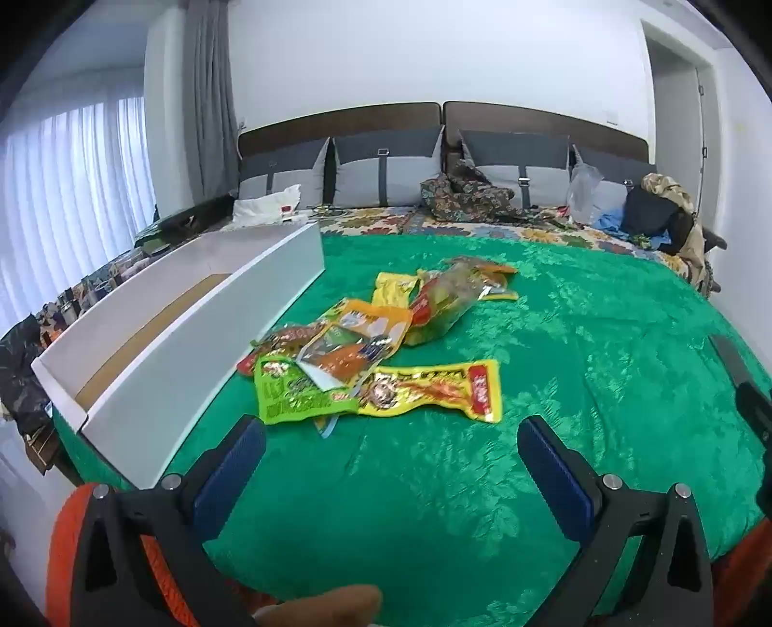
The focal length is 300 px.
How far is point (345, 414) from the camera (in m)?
0.25
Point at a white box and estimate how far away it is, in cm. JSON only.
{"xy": [138, 369], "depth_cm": 17.6}
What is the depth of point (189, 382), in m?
0.24
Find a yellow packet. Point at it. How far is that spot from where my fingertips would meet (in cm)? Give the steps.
Where the fingertips would meet: at (388, 409), depth: about 13.1 cm
Yellow packet: at (470, 386), depth: about 26.3 cm
Forward = object depth - fingertip depth = 26.3 - 13.1 = 13.2 cm
Right of the fingertips: about 7.5 cm
Down from the fingertips: about 1.5 cm
Distance = sqrt(forward^2 + right^2 + down^2) = sqrt(13.2^2 + 7.5^2 + 1.5^2) = 15.3 cm
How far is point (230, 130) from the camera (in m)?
1.35
